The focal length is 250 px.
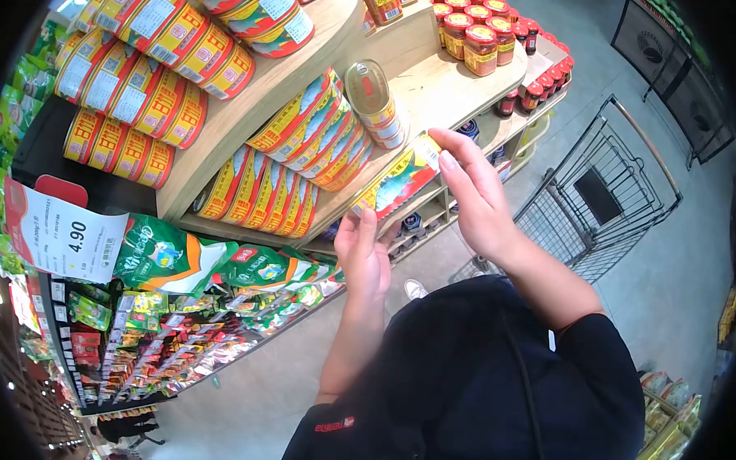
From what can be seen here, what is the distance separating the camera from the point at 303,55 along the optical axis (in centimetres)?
20.3

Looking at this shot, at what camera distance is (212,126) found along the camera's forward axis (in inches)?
9.09

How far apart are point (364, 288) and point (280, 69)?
11.01 inches

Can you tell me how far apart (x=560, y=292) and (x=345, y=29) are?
1.230 feet

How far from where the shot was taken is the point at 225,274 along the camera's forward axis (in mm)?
429

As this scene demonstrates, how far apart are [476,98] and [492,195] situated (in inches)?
14.65

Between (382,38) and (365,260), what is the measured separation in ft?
1.433

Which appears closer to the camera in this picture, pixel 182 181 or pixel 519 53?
pixel 182 181

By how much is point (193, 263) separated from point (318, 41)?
32.6cm

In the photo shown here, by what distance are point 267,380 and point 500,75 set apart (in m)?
2.438

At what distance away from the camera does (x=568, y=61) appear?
0.537 metres

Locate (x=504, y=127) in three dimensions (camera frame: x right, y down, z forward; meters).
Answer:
(0.461, -0.345, 0.711)

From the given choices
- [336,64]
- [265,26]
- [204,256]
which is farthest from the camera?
[336,64]

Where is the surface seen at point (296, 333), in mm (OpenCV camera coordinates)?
(-547, 793, 1758)

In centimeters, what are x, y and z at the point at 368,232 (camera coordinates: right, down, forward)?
(0.0, 0.4, 30.6)

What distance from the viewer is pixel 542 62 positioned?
1.875 ft

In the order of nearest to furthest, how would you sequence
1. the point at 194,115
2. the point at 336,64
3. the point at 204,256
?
the point at 194,115
the point at 204,256
the point at 336,64

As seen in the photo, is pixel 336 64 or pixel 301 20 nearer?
pixel 301 20

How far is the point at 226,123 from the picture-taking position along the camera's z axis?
220 millimetres

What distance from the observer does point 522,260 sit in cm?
21.9

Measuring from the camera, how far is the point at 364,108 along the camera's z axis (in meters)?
0.377

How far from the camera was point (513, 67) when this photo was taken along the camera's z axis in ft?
1.422
